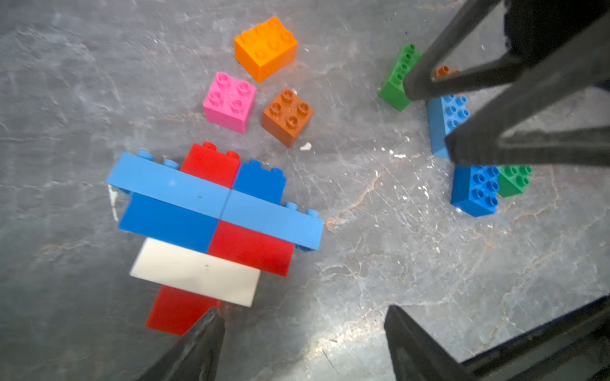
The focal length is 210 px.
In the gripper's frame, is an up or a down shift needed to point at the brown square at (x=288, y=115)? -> up
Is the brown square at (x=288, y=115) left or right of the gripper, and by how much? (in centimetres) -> 1.1 left
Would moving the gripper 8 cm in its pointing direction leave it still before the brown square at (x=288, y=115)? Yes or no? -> Yes
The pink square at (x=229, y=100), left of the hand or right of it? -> left
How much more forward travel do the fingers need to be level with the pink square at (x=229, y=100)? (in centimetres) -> 11.3
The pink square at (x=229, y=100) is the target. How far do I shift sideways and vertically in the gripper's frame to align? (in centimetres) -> 5.6 left / 7.3 up
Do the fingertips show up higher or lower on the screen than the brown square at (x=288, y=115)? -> Lower
